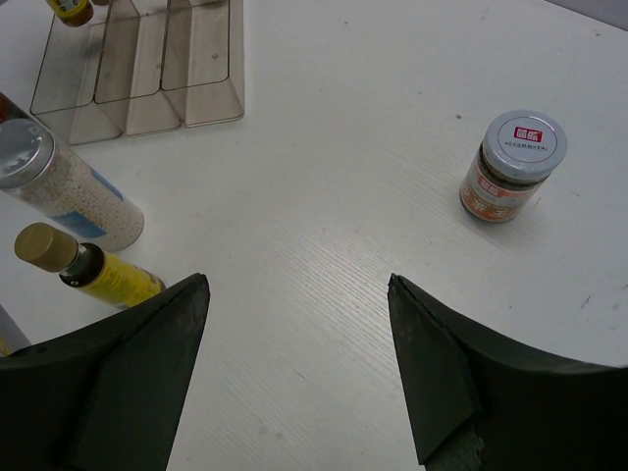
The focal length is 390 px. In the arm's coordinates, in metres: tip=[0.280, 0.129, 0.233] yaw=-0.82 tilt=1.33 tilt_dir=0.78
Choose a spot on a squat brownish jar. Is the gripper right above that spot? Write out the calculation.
Squat brownish jar: at (524, 142)
Where the gripper would land: (333, 362)
Offset right in the image ≈ 0.159 m
Offset up in the image ≈ 0.150 m
Image right, in the arm's axes = (cos(yaw), sin(yaw)) = (cos(-0.82), sin(-0.82)) = (0.682, -0.731)
Image up, in the arm's axes = (-sin(yaw), cos(yaw)) = (0.731, 0.682)
Move = offset right × image right + offset up × image up = 0.159 × (0.682, -0.731) + 0.150 × (0.731, 0.682) = (0.218, -0.014) m
Target = tip + move = (0.280, 0.129) + (0.218, -0.014) = (0.498, 0.115) m
Length of the move = √(0.218² + (-0.014)²) = 0.218 m
Lined up (within 0.02 m)? 0.218 ≥ 0.02, so no
